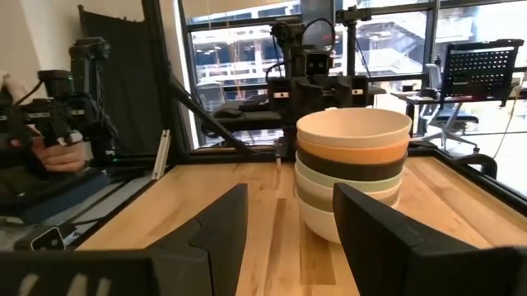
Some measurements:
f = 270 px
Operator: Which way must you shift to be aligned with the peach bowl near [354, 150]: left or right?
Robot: Right.
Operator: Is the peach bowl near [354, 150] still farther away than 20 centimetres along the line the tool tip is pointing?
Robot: No.
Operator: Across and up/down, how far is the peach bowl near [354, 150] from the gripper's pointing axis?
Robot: Right 8.2 centimetres / down 4.7 centimetres.
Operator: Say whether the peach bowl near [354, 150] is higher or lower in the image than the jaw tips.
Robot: Higher.
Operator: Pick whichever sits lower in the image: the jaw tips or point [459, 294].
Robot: Point [459, 294].
